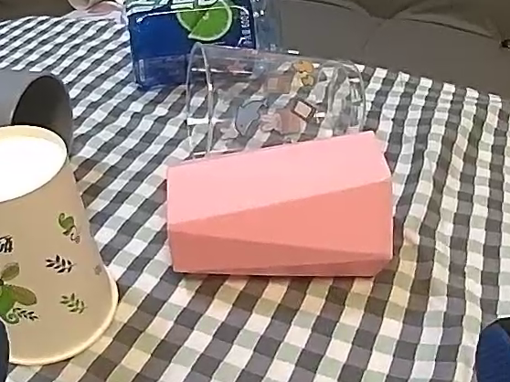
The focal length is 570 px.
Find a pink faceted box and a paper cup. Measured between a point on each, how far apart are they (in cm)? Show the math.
Pink faceted box: pixel (302, 209), depth ≈ 22.8 cm
Paper cup: pixel (24, 247), depth ≈ 18.8 cm
Difference in the image plane ≈ 10.3 cm
Depth difference = 22.8 − 18.8 = 4.0 cm
Distance = √(difference in the image plane² + depth difference²) = √(10.3² + 4.0²) = 11.0 cm
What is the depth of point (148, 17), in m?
0.375
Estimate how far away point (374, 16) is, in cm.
107.3
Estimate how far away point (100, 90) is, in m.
0.406
